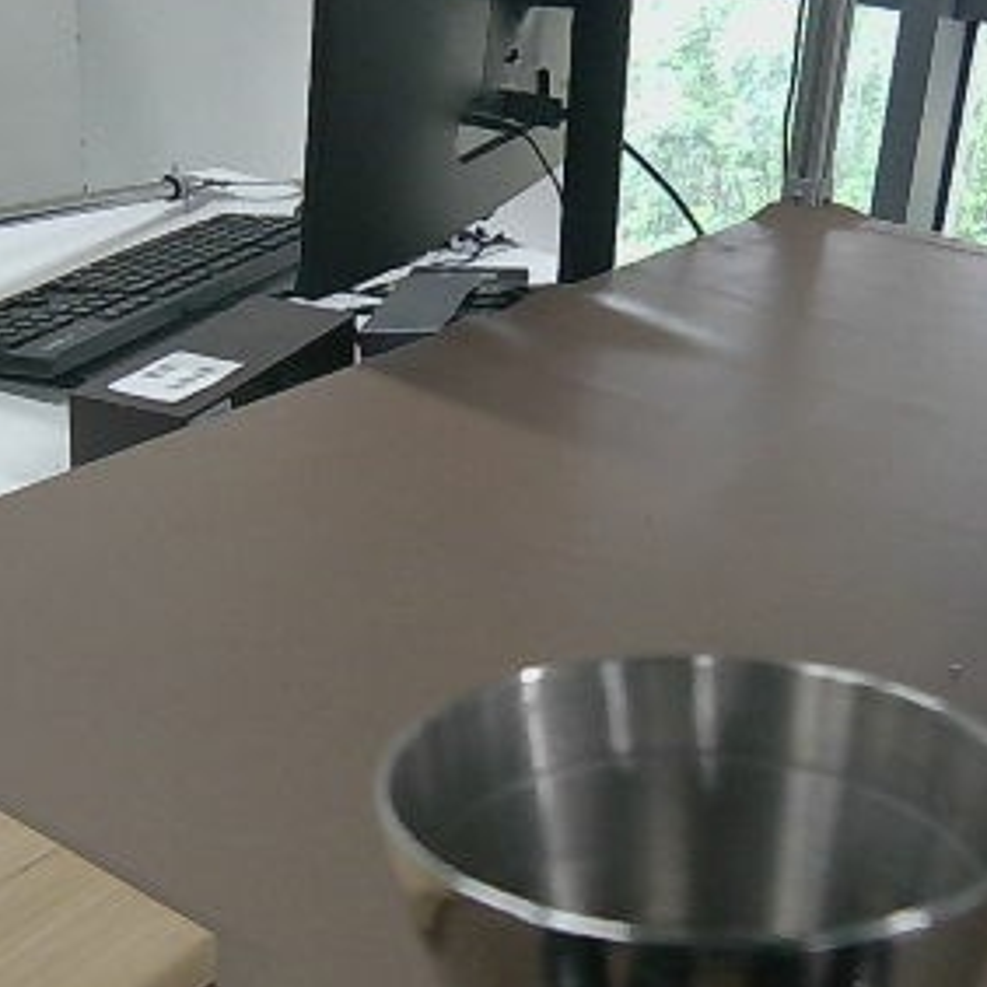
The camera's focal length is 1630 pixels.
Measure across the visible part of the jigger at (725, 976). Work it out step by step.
True size ≈ 6.4 cm
Opposite edges: (442, 976), (978, 976)
Size in the image = 978 - 442 = 536 px
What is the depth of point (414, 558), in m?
0.726
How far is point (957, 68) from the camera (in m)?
2.786
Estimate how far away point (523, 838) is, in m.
0.225
